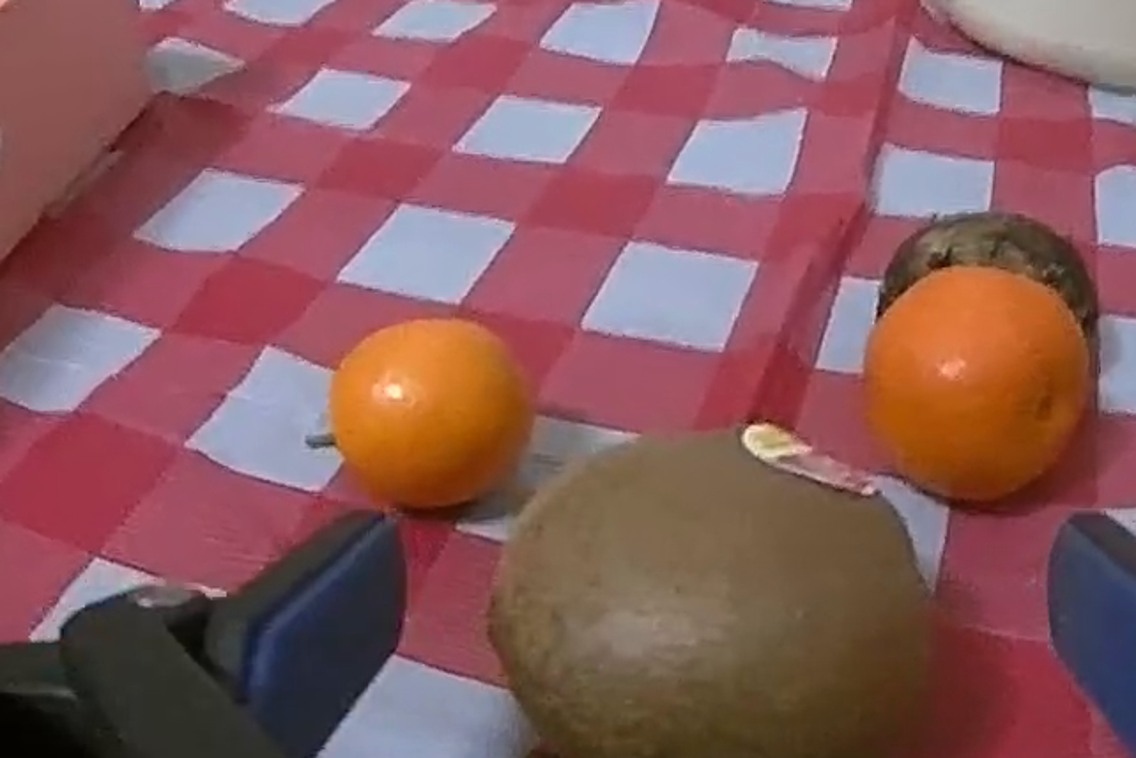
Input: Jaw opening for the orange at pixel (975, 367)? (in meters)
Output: About 0.037 m across.
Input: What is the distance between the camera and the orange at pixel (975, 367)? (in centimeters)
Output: About 20.9 cm from the camera.
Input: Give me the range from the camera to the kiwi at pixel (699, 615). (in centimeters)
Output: Depth: 15.3 cm.
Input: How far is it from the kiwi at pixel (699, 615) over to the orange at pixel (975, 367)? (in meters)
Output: 0.074 m
